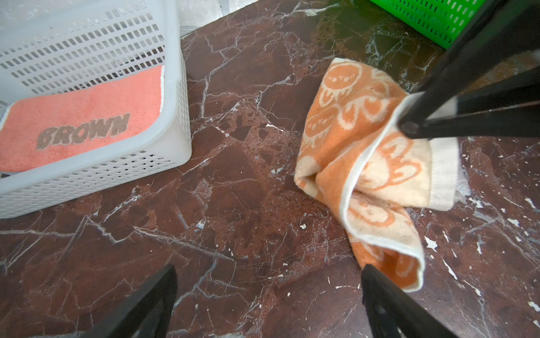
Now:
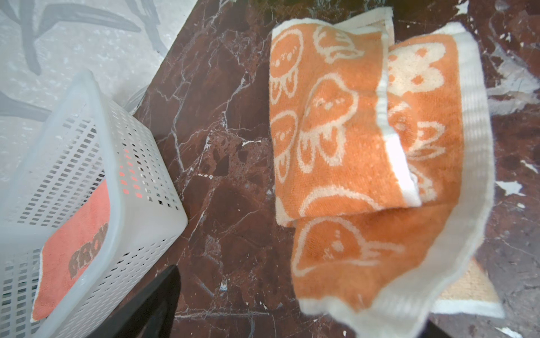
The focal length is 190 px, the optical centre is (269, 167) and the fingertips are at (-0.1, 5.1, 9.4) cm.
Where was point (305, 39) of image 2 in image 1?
[363, 71]
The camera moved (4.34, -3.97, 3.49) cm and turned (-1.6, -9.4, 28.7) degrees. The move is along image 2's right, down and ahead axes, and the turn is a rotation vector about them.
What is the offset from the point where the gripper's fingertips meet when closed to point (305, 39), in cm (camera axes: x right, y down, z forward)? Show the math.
In image 1: (363, 71)
Lens distortion: small, but non-square pixels can throw off triangulation
Estimated depth ≈ 17.4 cm
Right of the camera ≈ 3.3 cm
Down from the camera ≈ -11.0 cm
From the fingertips = (right, down, depth) − fingertips = (3.3, -11.0, 17.4) − (-0.1, 5.1, 9.4) = (3.4, -16.1, 8.0) cm
Between the fingers? no
